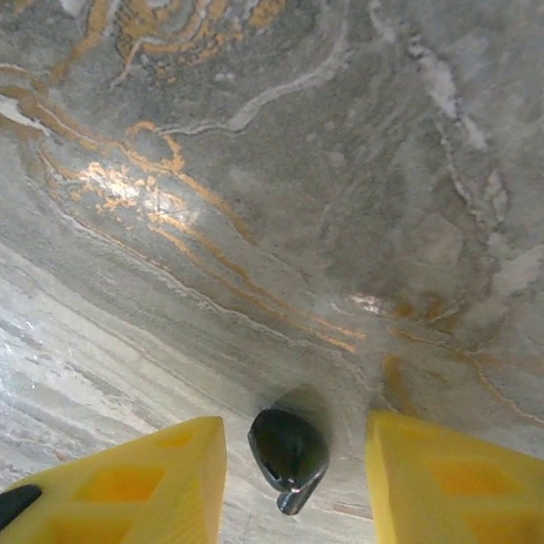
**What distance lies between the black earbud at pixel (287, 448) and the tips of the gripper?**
0.3 cm

